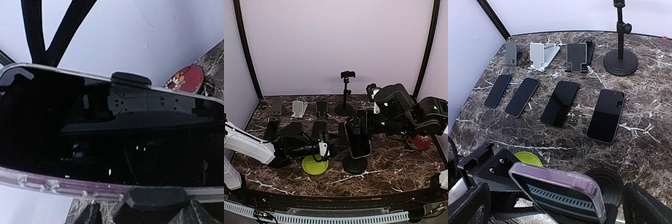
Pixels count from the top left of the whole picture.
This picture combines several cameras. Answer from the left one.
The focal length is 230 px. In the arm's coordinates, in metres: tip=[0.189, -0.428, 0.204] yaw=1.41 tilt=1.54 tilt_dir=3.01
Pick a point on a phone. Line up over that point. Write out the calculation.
Phone: at (109, 136)
Going straight down, the gripper lands at: (143, 212)
Error right in the image ≈ 0.006 m (measured in the arm's xy plane; from this camera angle, the point appears left of the landing spot)
Error up in the image ≈ 0.028 m
Image right, in the arm's axes = (cos(yaw), sin(yaw)) = (cos(1.41), sin(1.41)) = (0.160, 0.987)
Image up, in the arm's axes = (-sin(yaw), cos(yaw)) = (-0.987, 0.160)
Move = error right * image right + error up * image up = 0.006 * (0.160, 0.987) + 0.028 * (-0.987, 0.160) = (-0.027, 0.010) m
Goal = tip + move = (0.189, -0.428) + (-0.027, 0.010) = (0.162, -0.418) m
Length of the move = sqrt((-0.027)^2 + 0.010^2) = 0.029 m
Lined up already (within 0.02 m)? 0.029 >= 0.02, so no
